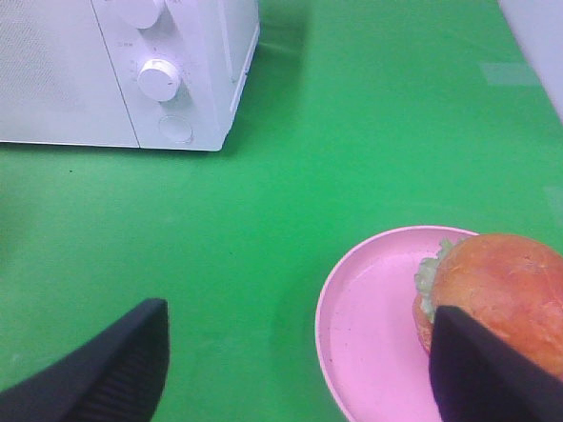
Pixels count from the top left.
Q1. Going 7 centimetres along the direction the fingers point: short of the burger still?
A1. yes

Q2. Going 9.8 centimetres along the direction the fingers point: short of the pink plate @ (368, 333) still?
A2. yes

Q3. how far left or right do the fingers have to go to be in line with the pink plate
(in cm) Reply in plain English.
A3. From here, 5.5 centimetres right.

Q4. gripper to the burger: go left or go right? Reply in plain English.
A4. Right, no doubt.

